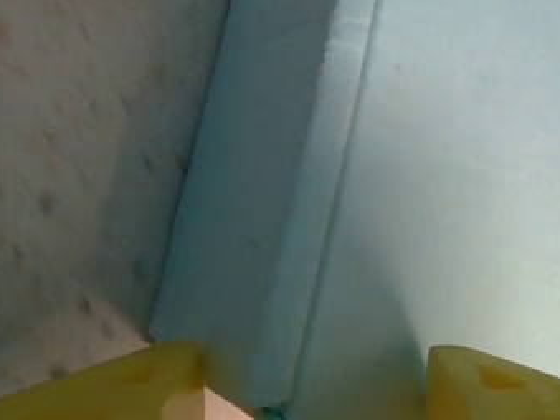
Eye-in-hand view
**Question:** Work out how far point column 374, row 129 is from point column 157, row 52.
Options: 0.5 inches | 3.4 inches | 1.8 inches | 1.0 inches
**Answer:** 1.8 inches

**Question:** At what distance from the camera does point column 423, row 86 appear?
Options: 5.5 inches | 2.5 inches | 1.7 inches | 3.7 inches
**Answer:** 3.7 inches

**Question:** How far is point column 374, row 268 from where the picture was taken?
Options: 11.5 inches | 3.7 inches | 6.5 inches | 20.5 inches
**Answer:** 3.7 inches

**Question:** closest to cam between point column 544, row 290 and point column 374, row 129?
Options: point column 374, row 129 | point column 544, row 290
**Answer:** point column 374, row 129

